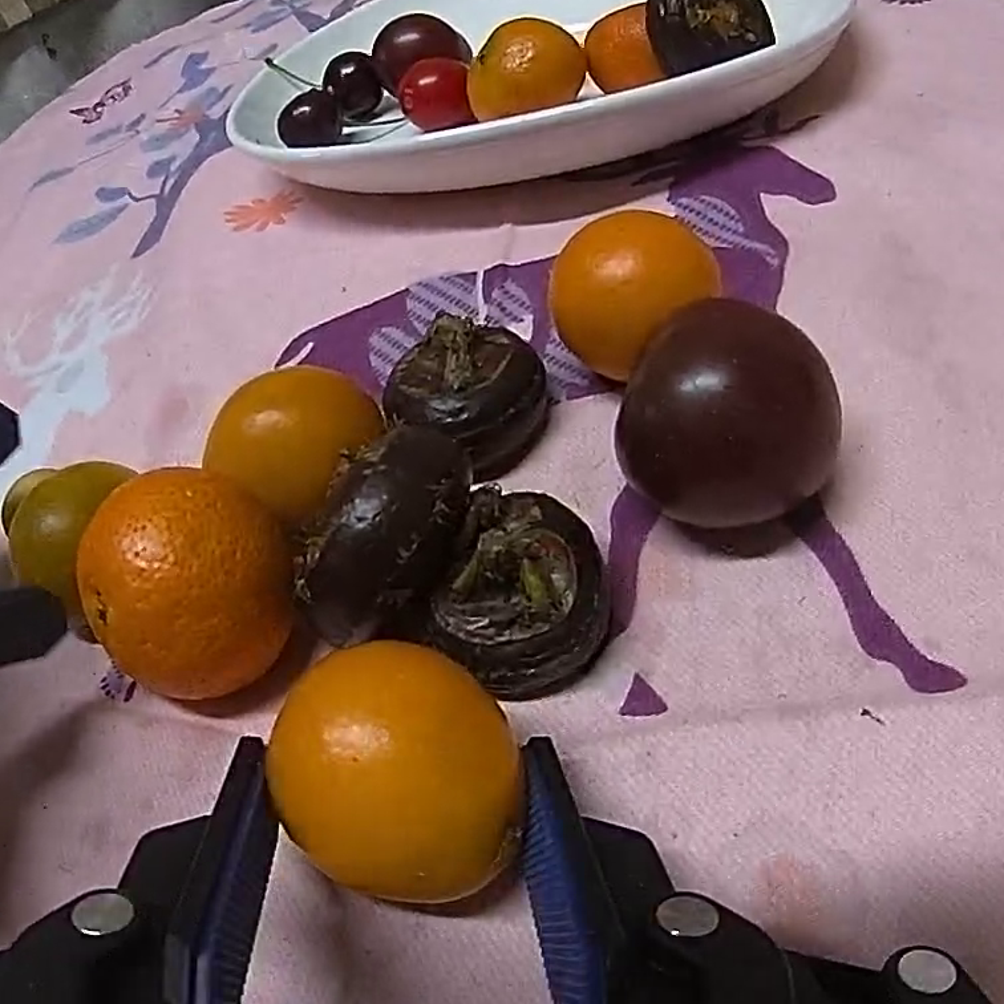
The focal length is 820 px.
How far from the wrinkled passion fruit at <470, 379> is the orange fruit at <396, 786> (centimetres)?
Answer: 9.4
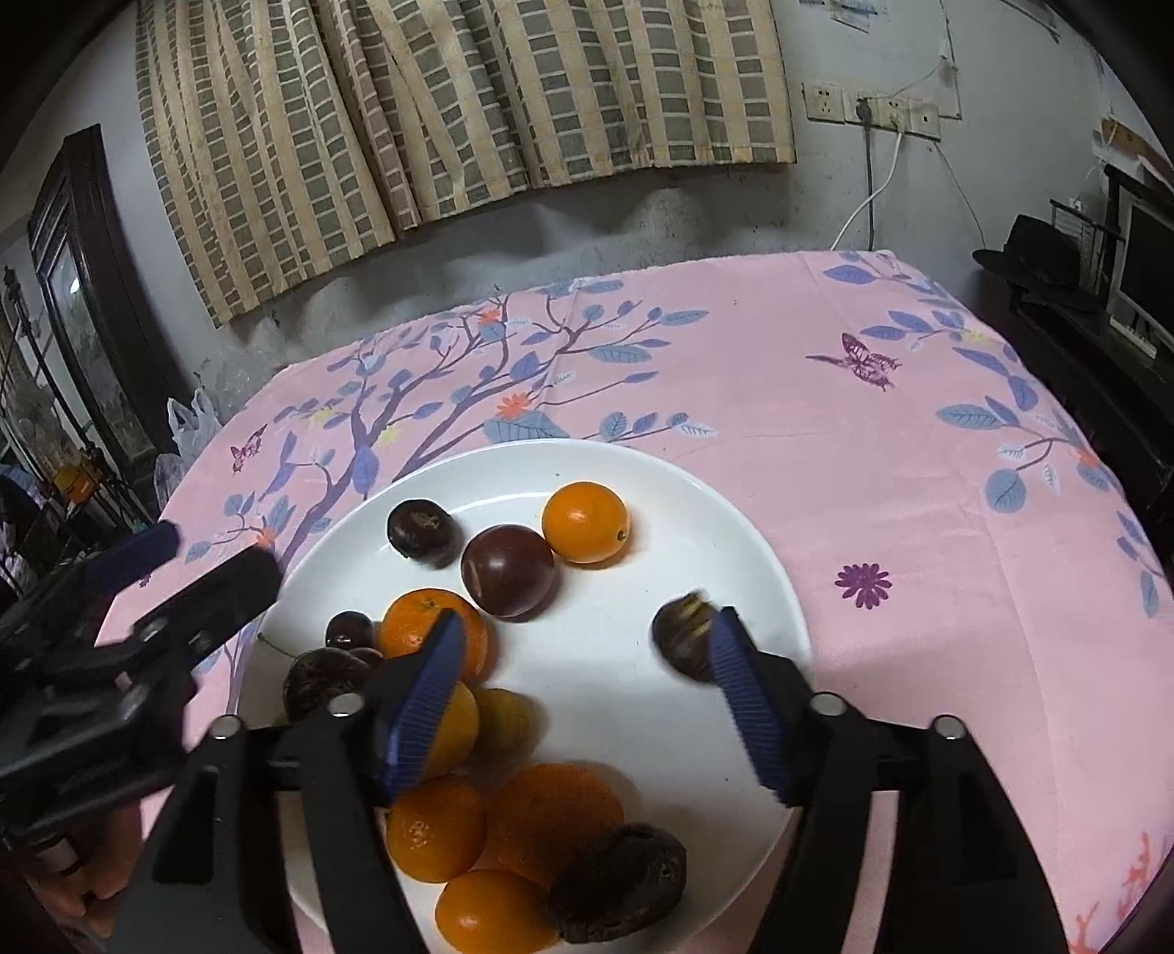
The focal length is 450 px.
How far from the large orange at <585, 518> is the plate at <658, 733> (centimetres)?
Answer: 9.4
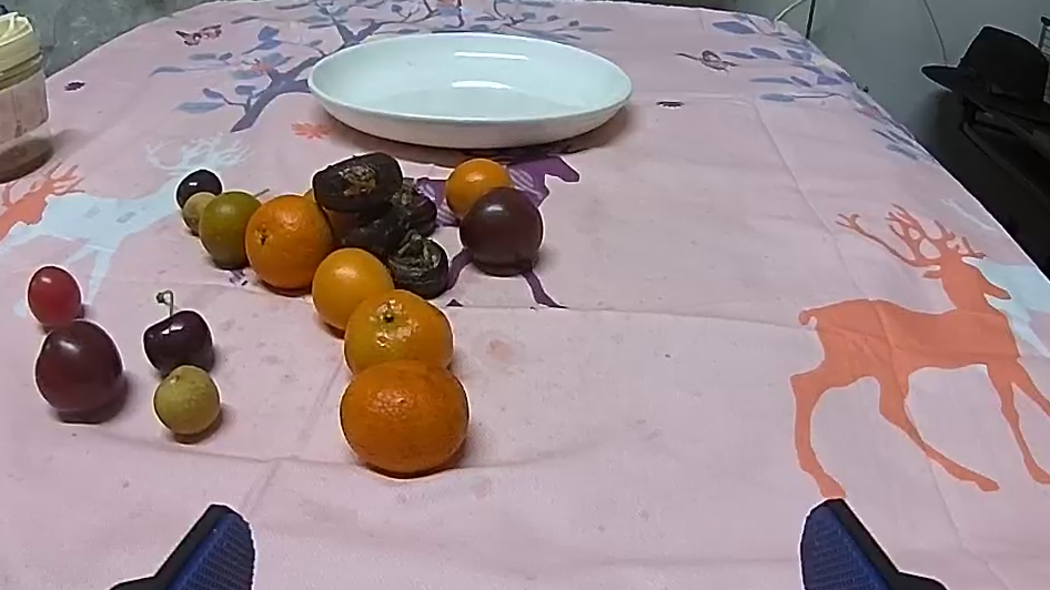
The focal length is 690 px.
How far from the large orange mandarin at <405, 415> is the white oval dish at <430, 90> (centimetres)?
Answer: 41.8
